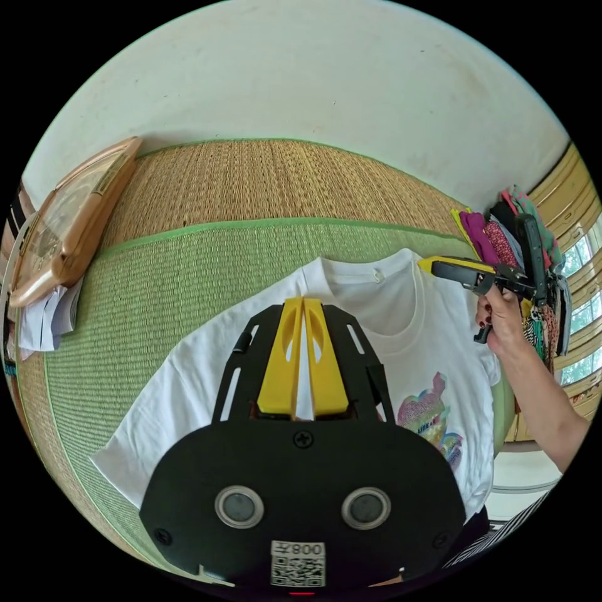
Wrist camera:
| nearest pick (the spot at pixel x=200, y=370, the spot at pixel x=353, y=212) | spot at pixel x=200, y=370 |
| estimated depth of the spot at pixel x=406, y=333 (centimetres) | 21.4 |
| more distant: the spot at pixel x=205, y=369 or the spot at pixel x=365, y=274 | spot at pixel x=365, y=274 |
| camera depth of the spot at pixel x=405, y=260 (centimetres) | 25.3 |
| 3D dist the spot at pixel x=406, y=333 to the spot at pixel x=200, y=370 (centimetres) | 24.4 |
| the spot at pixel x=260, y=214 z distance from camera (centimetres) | 21.4 |
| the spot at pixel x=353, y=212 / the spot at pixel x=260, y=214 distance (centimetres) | 15.2 |
